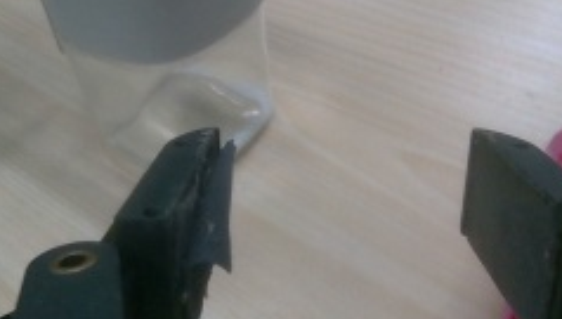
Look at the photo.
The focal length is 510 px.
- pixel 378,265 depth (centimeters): 20
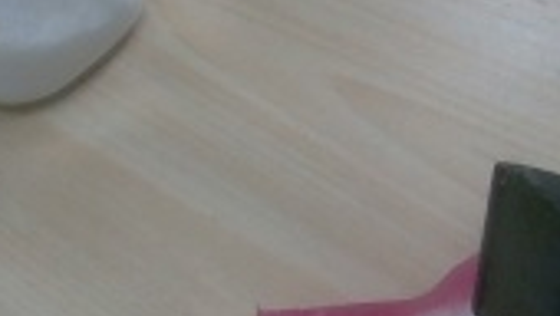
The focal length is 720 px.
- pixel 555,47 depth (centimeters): 24
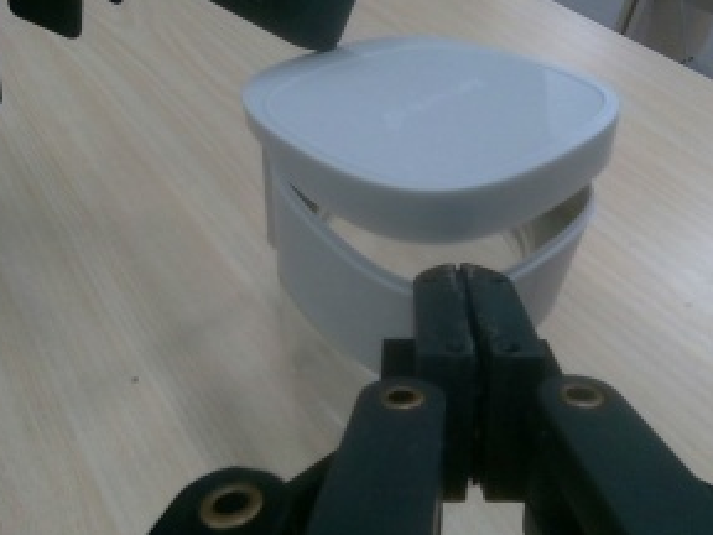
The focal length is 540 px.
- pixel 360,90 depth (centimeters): 14
